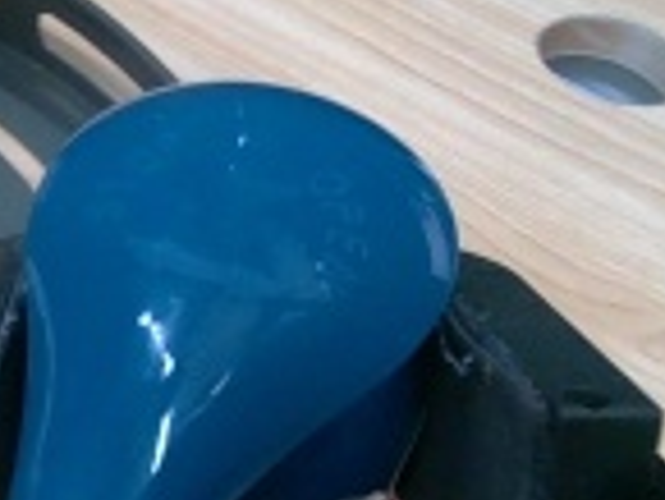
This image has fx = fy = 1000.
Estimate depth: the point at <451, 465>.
9.1 centimeters

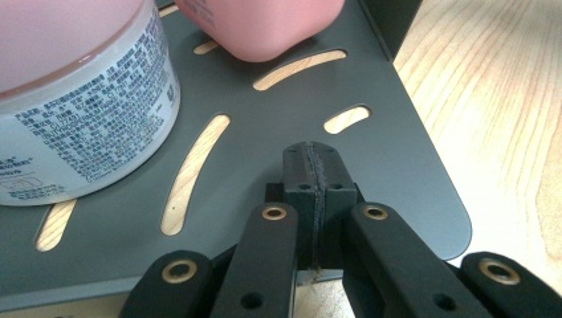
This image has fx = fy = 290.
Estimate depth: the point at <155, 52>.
9.6 centimeters

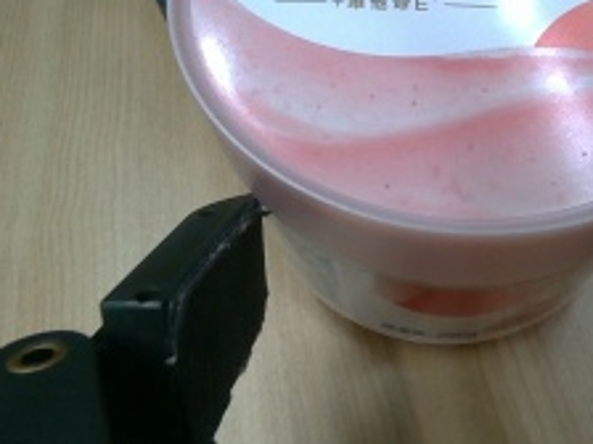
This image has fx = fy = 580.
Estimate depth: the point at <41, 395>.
6.3 centimeters

